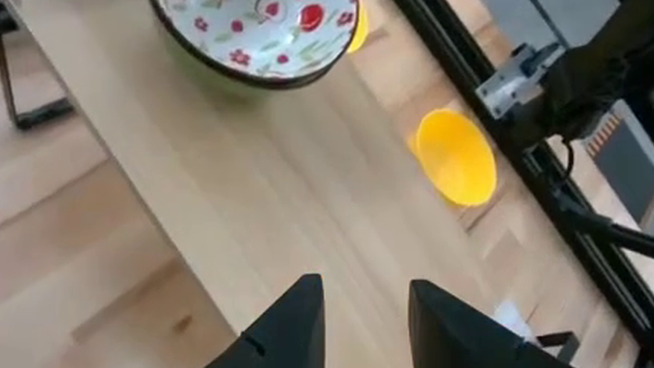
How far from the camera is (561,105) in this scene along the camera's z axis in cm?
59.4

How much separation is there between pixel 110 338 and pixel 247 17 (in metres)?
0.251

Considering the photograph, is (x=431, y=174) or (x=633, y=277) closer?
(x=431, y=174)

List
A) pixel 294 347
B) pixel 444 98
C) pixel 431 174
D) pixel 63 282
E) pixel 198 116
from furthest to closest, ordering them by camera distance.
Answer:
pixel 444 98, pixel 431 174, pixel 63 282, pixel 198 116, pixel 294 347

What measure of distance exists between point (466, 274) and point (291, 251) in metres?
0.143

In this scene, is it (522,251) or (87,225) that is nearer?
(87,225)

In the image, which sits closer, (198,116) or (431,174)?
(198,116)

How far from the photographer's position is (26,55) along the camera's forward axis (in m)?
0.404

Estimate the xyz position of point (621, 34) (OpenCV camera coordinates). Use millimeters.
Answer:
(297, -151, 501)

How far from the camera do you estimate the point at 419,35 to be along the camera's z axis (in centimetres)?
67.9

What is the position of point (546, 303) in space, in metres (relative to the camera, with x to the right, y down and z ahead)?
(0.280, 0.152, 0.617)

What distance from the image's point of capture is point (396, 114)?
601 millimetres

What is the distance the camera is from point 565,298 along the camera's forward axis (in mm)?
637

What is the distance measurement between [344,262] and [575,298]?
0.475 metres

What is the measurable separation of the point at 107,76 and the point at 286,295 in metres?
0.233

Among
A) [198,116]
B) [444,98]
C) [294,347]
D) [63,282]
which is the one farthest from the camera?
[444,98]

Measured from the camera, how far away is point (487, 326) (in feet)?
0.260

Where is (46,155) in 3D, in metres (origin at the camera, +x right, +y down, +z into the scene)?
(-0.219, -0.022, 0.384)

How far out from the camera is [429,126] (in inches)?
22.96

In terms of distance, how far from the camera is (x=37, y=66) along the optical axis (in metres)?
0.404

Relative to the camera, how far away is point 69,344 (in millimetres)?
346

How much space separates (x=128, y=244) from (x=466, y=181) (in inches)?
15.05

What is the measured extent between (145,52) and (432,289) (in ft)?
0.844
